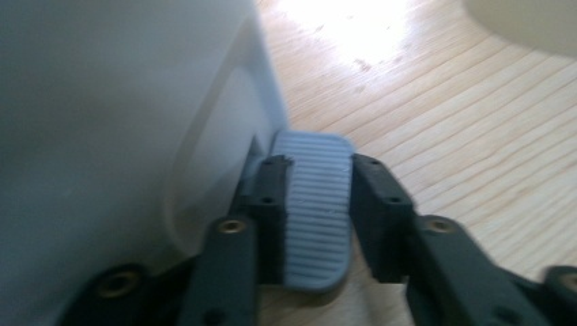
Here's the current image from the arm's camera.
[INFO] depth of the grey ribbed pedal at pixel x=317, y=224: 0.100 metres
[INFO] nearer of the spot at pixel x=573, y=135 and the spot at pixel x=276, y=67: the spot at pixel x=573, y=135
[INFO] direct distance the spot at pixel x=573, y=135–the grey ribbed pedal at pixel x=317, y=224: 0.116 metres
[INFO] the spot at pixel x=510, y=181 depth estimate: 0.119 metres
